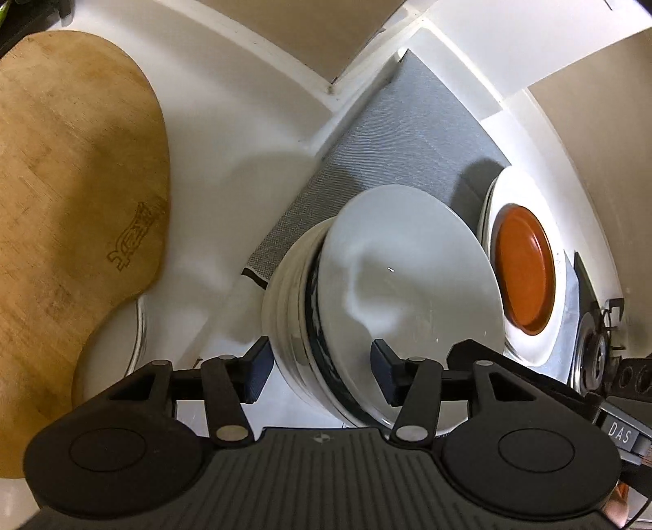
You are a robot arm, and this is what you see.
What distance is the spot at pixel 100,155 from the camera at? About 14.2 centimetres
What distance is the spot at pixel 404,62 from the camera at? About 25.9 centimetres
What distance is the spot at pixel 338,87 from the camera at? About 17.5 centimetres
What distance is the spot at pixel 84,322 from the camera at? About 13.0 centimetres
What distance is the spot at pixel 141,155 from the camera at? About 15.5 centimetres
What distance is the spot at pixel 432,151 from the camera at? About 26.8 centimetres
